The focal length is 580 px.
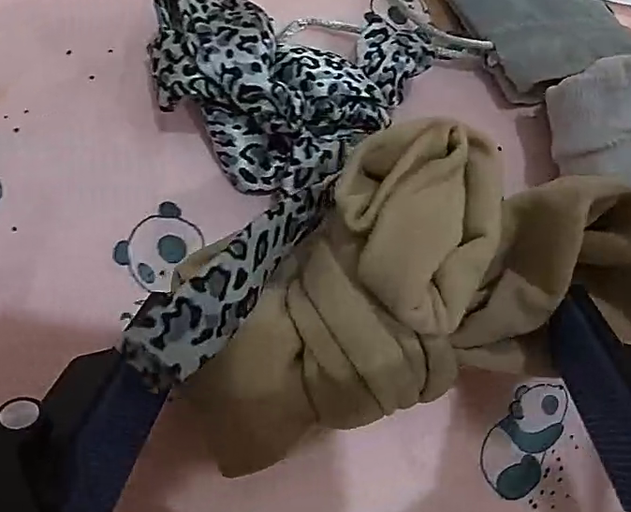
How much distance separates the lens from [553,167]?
0.549 ft

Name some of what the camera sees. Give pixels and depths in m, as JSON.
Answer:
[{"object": "leopard-print ribbon", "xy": [250, 83], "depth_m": 0.129}, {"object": "grey pouch", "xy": [512, 8], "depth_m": 0.173}, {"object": "knotted beige stocking", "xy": [418, 270], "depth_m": 0.101}]

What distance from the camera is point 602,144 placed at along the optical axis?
0.449 ft

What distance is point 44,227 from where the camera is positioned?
0.431 ft

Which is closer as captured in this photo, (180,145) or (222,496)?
(222,496)

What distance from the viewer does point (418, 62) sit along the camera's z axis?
155 mm

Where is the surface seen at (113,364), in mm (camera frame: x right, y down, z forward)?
(-34, 19, 93)

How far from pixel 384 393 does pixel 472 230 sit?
0.114 feet

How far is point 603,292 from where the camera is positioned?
117 millimetres

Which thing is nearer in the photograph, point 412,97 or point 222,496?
point 222,496

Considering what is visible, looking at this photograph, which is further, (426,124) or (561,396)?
(561,396)

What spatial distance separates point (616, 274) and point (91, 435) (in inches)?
4.21

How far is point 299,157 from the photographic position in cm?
13.5

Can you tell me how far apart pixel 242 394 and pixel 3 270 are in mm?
69

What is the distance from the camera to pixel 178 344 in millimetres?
94

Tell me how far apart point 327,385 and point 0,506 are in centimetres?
6.2

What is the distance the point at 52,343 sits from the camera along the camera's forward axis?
0.409 ft

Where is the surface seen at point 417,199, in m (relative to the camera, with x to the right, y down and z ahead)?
(0.019, -0.010, 0.104)
